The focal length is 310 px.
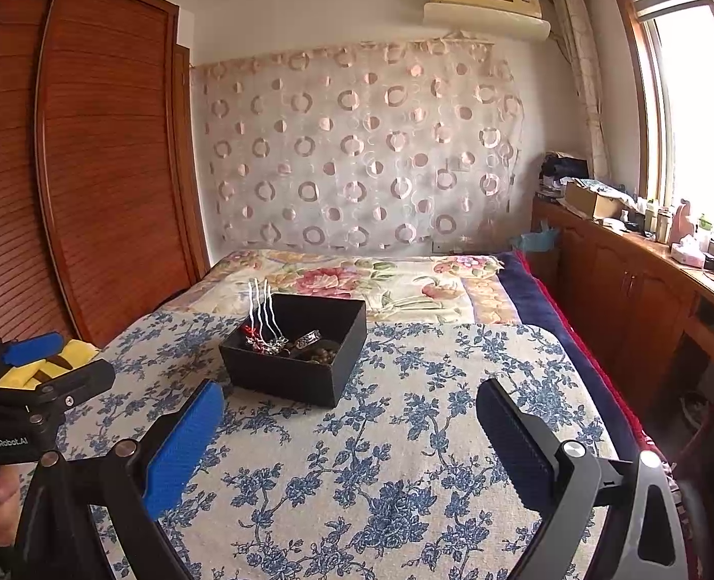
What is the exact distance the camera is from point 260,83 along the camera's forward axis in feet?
5.79

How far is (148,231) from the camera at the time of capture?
1036mm

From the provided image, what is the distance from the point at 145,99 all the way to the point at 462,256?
1.59 metres

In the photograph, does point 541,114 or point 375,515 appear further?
point 541,114

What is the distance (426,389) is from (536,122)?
2214 millimetres

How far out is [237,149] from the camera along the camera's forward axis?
1979 mm

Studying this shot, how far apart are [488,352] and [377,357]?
0.14m

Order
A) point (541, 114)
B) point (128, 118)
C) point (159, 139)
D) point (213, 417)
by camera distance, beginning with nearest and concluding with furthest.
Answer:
1. point (213, 417)
2. point (128, 118)
3. point (159, 139)
4. point (541, 114)

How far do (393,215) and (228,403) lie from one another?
76.89 inches

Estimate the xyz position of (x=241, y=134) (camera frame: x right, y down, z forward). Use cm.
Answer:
(-81.4, -111.7, 193.1)

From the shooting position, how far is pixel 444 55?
1.58 m

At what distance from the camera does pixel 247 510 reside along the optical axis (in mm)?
186

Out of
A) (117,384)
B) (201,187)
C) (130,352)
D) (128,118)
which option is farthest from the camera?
(201,187)

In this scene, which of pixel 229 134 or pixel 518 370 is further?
pixel 229 134

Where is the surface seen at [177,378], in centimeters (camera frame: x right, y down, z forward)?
(-22.0, 10.8, 32.9)

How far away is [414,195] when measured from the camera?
2028 mm

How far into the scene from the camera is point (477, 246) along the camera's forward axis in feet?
6.85

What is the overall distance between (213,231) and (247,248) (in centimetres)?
32.3

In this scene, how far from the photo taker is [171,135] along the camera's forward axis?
1.08 meters

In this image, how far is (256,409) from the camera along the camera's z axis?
11.45 inches

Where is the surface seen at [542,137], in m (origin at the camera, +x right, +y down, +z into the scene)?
(1.306, -1.070, 1.723)

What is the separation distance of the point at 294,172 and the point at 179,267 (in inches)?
43.96

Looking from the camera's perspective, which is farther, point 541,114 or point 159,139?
point 541,114
